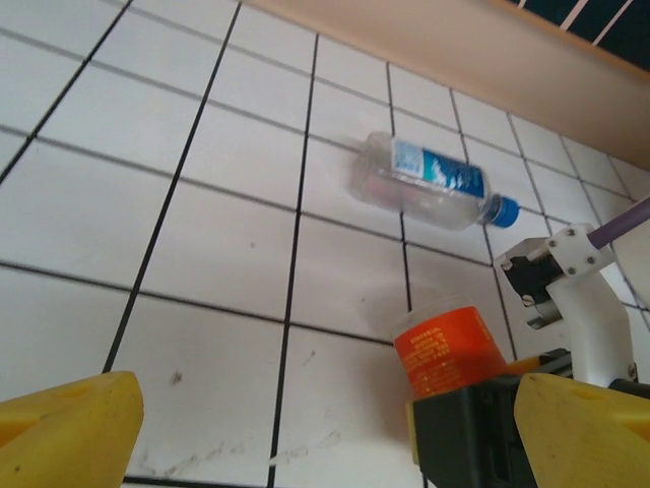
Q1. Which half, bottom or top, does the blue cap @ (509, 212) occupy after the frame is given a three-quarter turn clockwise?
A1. top

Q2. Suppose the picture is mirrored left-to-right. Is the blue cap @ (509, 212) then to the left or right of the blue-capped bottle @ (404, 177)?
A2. left

